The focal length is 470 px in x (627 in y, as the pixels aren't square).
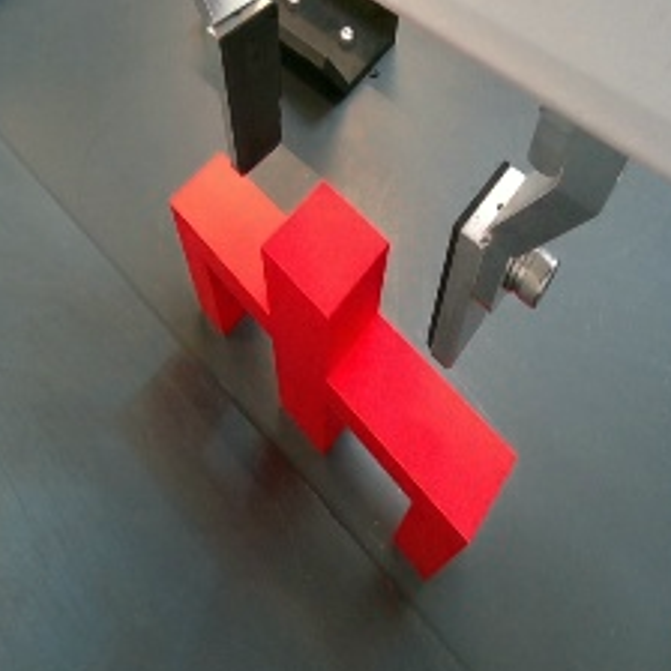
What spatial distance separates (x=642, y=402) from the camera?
246mm

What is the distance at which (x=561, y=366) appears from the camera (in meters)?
0.252

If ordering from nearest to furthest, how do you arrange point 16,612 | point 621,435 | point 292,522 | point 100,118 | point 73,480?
point 16,612, point 73,480, point 292,522, point 621,435, point 100,118

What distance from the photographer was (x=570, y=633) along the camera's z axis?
0.205 m

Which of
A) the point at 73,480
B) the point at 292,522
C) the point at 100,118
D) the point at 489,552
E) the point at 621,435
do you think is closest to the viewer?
the point at 73,480

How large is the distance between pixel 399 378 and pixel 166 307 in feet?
0.485

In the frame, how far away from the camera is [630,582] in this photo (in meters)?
0.214

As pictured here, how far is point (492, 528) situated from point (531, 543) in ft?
0.059

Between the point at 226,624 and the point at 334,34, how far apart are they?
0.987 ft

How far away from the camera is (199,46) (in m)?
0.339

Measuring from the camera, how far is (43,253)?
8.96 inches

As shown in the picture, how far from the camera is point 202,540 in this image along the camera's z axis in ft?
0.533

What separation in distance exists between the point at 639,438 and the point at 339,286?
0.184m

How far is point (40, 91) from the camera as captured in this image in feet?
1.041

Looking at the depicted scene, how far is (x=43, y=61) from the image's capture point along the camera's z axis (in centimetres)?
32.8

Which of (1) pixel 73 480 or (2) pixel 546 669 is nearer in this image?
(1) pixel 73 480

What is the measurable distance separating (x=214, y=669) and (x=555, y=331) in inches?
8.45

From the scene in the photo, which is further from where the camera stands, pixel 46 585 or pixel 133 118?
pixel 133 118

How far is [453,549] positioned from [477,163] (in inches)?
8.01

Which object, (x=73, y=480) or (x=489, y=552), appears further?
(x=489, y=552)

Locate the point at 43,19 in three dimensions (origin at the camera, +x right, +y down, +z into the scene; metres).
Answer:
(-0.224, -0.182, 0.345)

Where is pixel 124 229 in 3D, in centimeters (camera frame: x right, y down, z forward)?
(-12.8, -4.8, 27.6)

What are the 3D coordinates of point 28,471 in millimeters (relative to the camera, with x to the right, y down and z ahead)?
(-97, 32, 143)
